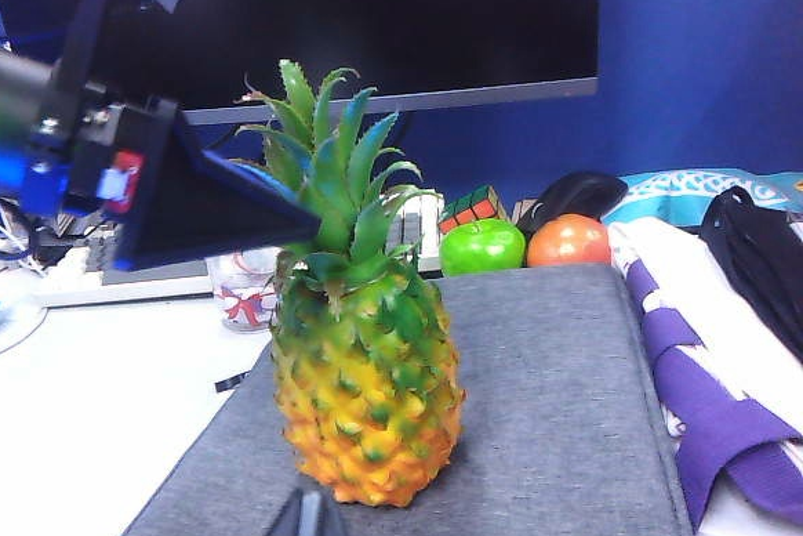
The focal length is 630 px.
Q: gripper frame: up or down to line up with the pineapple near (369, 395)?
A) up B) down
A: B
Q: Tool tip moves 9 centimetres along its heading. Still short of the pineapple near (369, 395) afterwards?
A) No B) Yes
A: B
